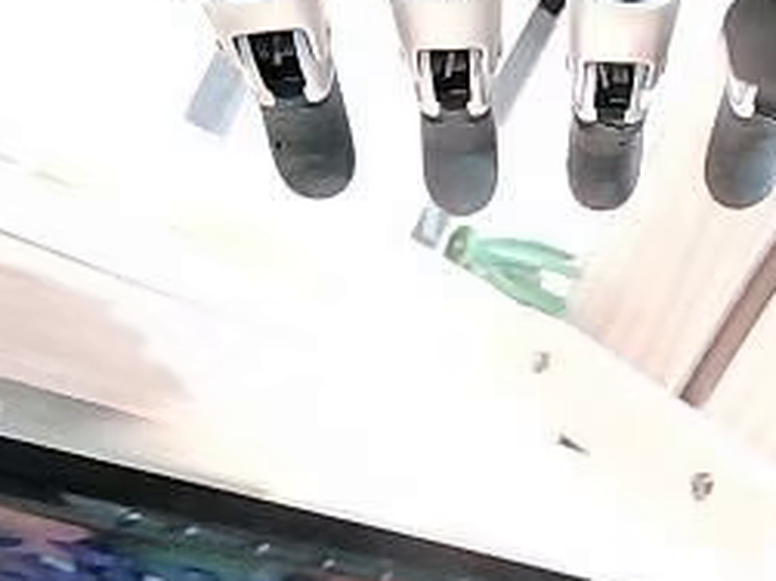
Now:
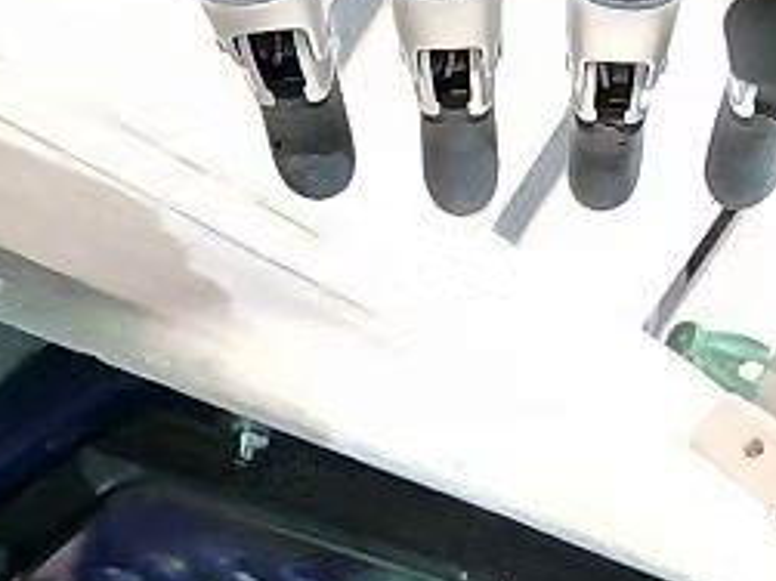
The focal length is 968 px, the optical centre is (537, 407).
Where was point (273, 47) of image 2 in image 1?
on the gripper
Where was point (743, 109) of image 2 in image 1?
on the gripper
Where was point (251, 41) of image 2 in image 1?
on the gripper
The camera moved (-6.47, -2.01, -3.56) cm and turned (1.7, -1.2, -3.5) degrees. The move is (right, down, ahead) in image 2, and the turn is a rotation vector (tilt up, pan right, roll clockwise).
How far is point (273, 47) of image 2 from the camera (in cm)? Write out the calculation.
In image 1: it moves with the camera, so can't triangulate
Depth ≈ 14.1 cm
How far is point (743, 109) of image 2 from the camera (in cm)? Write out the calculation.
In image 1: it moves with the camera, so can't triangulate
Depth ≈ 15.5 cm
